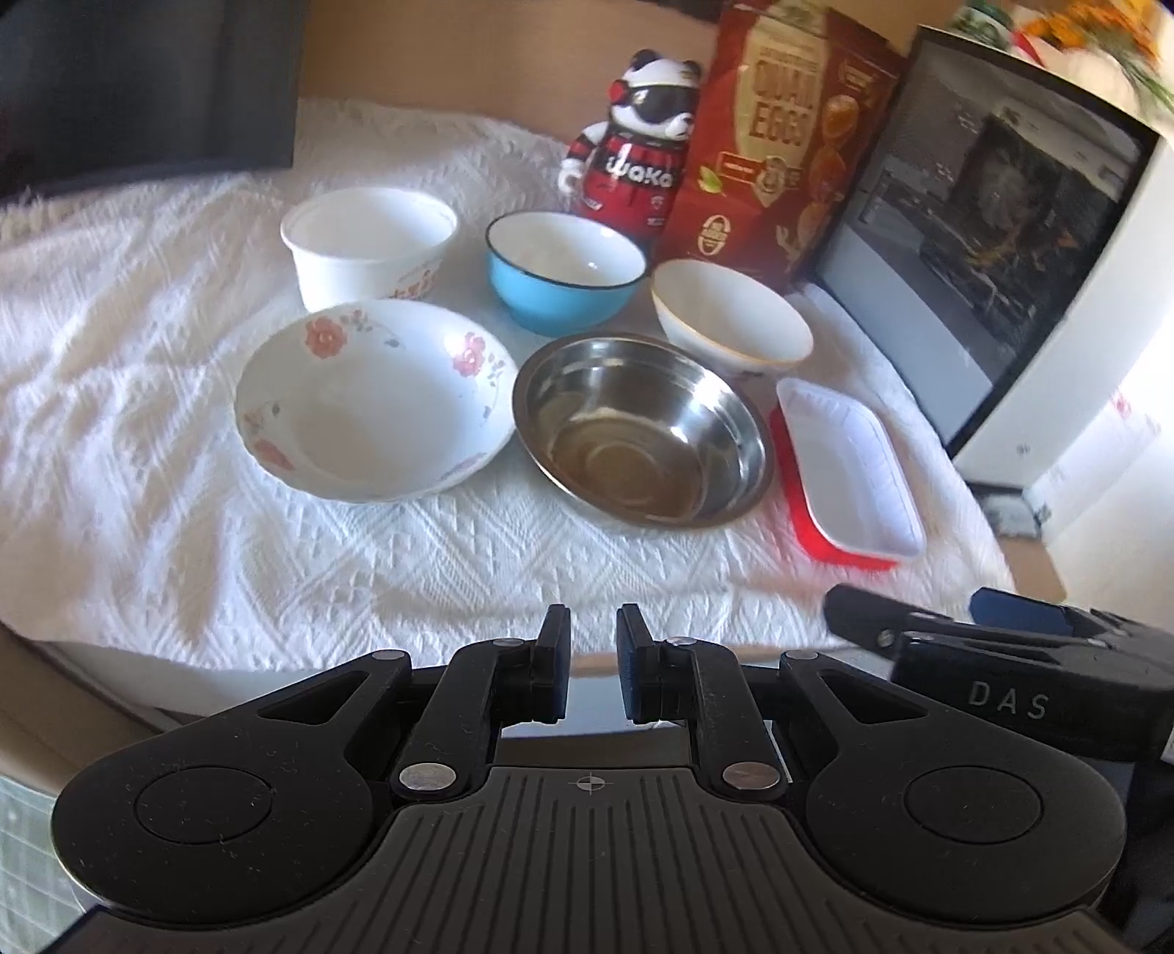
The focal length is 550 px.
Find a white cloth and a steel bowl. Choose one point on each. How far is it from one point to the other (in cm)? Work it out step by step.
White cloth: pixel (147, 368), depth ≈ 30.7 cm
Steel bowl: pixel (643, 429), depth ≈ 40.6 cm
Offset in the image plane ≈ 37.4 cm
Depth offset = 40.6 - 30.7 = 9.9 cm
Straight-line distance = √(offset in the image plane² + depth offset²) = √(37.4² + 9.9²) = 38.7 cm
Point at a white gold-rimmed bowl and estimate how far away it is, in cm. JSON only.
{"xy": [731, 315], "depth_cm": 49.2}
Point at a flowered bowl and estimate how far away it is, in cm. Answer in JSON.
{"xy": [373, 401], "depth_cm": 36.0}
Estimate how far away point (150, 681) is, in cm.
22.2
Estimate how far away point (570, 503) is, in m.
0.351
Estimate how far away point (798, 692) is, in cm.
8.2
